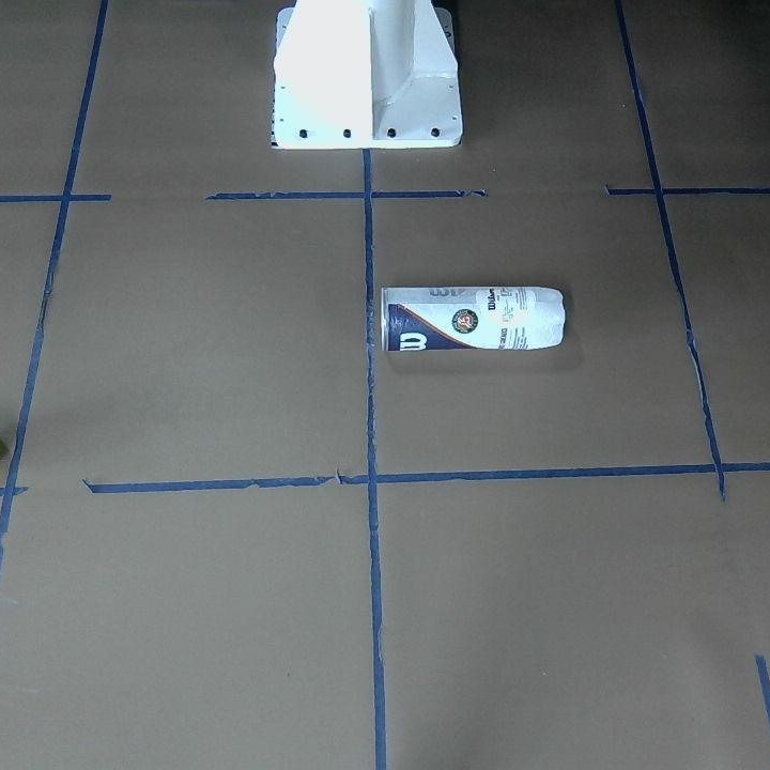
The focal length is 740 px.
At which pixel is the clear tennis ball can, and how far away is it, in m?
(413, 319), 0.843 m
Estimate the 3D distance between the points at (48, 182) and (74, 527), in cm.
47.3
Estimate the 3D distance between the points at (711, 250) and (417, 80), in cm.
47.5
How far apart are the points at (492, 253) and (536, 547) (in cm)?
38.5
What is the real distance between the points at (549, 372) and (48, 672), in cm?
62.7
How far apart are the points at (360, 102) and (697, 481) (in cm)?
66.9
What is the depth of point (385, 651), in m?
0.76
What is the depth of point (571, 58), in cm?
111.8
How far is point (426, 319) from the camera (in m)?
0.84
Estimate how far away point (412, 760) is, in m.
0.72
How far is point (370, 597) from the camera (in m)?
0.78
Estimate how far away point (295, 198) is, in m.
0.98
